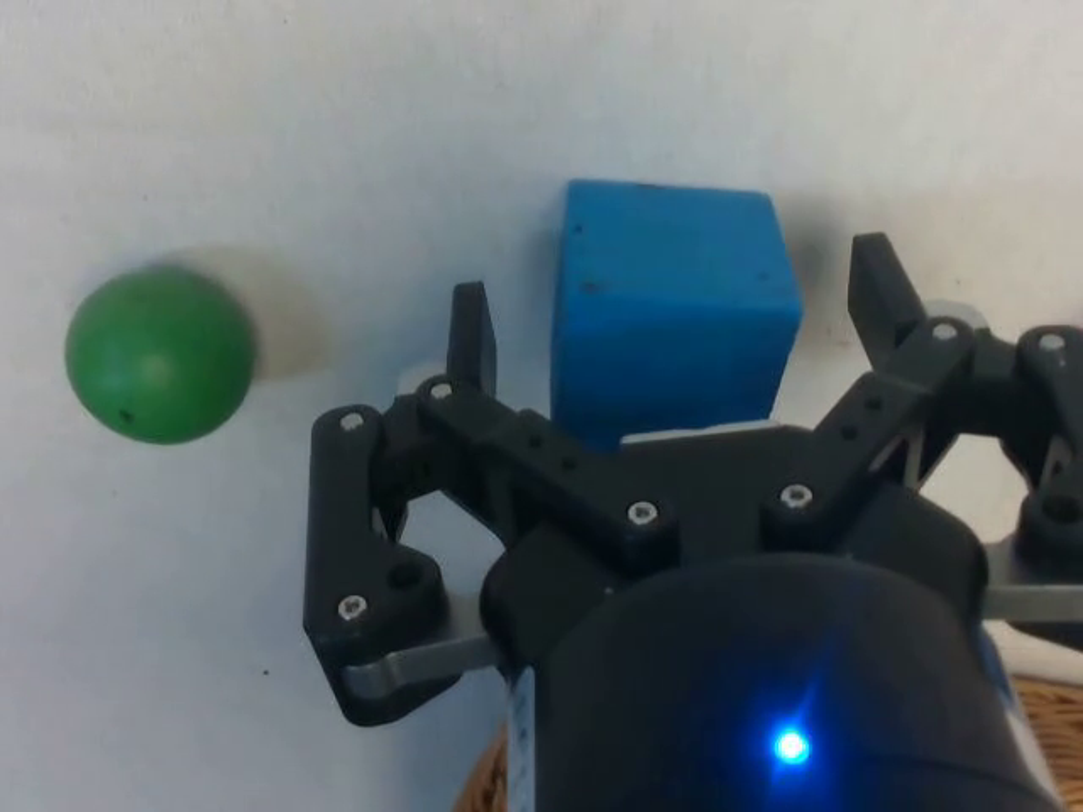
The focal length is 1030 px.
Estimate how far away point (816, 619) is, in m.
0.11
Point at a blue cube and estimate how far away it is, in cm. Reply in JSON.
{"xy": [676, 301], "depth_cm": 21.3}
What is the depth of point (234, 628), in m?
0.37
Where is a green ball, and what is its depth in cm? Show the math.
Pixel: (159, 352)
Opposite edges: (120, 434), (200, 274)
Size in pixels = sqrt((200 - 120)^2 + (434 - 274)^2) = 179 px
Actual size: about 4.5 cm
Distance from the camera = focal length * actual size / size in pixels = 1030 * 4.5 / 179 = 25.9 cm
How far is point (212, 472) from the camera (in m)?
0.32
